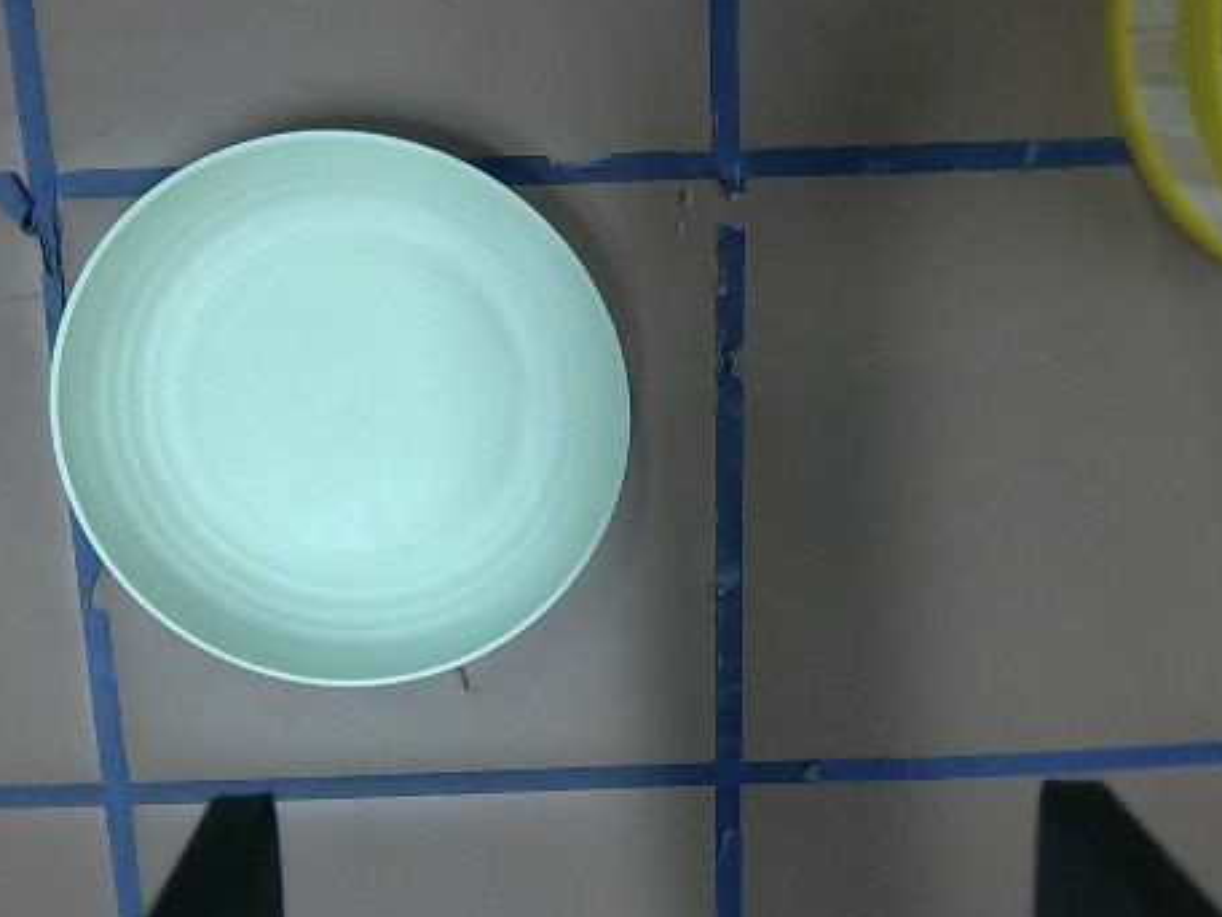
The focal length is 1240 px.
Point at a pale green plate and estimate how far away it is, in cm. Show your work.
Pixel: (341, 392)
Edge pixels: (52, 407), (628, 407)
Size in pixels = 628 - 52 = 576 px
Actual size ≈ 19.8 cm
Depth = focal length · actual size / size in pixels = 1240 · 19.8 / 576 = 42.6 cm
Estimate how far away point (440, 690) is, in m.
0.483
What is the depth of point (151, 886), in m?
0.499
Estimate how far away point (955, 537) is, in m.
0.471
